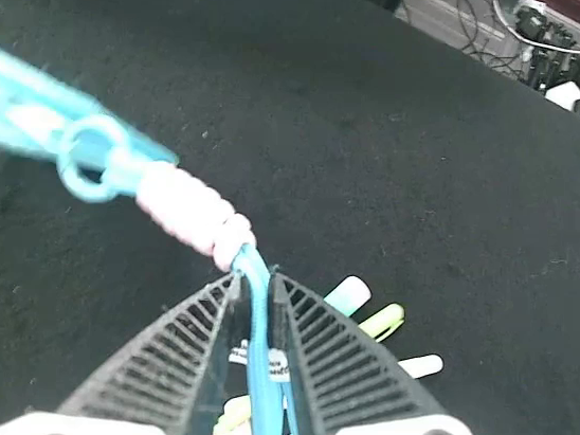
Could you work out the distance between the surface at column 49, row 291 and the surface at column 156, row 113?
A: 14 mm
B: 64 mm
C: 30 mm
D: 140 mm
D
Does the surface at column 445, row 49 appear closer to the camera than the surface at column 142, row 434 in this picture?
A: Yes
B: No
B
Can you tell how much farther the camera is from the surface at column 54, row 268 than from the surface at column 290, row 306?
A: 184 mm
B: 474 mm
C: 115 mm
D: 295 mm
A
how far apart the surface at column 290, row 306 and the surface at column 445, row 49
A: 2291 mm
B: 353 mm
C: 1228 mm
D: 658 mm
B
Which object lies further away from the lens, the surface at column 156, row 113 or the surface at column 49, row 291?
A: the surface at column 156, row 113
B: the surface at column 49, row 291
A
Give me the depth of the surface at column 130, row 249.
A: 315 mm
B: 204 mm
A
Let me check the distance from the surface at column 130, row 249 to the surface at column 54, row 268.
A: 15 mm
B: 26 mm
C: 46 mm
C
